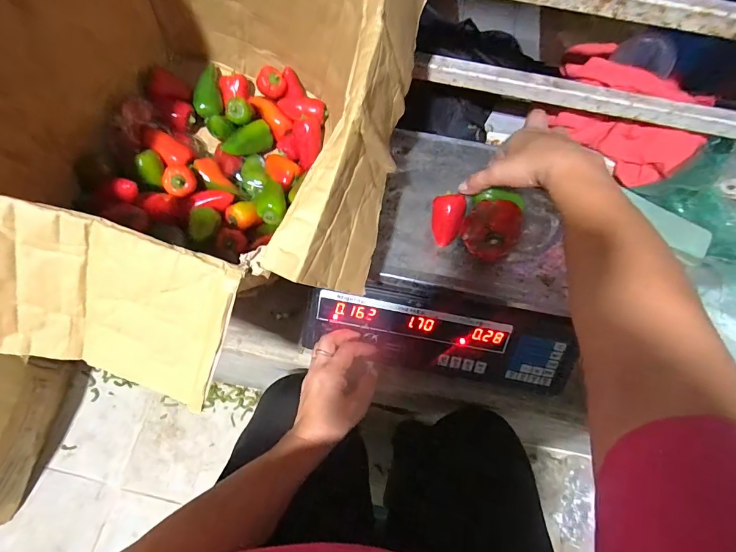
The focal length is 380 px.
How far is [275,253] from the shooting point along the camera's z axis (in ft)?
0.877

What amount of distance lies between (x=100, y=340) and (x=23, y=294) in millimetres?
59

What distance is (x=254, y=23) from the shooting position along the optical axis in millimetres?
509

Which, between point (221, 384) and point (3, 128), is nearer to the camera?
point (3, 128)

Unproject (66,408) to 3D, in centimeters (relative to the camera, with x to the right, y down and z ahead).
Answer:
(-71.6, 31.5, 87.7)

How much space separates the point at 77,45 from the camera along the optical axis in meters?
0.414

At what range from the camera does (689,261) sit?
0.582 metres

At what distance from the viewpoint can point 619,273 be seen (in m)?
0.252

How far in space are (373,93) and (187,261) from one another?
18.4cm

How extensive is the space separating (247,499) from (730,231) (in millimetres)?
770

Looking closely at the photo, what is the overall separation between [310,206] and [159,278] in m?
0.117

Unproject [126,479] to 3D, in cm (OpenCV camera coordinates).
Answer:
(-53.8, 45.3, 82.6)

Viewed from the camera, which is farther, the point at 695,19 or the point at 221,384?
the point at 221,384

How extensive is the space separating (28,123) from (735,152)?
2.904 feet

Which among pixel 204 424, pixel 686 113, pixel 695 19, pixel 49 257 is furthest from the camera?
pixel 204 424

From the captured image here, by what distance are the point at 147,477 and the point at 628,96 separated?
1106mm

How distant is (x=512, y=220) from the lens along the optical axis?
404 millimetres

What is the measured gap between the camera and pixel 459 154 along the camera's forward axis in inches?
19.92

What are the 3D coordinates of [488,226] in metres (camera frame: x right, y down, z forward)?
(0.129, -0.053, 0.409)

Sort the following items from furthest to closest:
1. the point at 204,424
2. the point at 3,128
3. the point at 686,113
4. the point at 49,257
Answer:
the point at 204,424
the point at 686,113
the point at 3,128
the point at 49,257

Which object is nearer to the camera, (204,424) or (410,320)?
(410,320)

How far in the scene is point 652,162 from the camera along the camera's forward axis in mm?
599

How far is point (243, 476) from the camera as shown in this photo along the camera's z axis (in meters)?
0.360
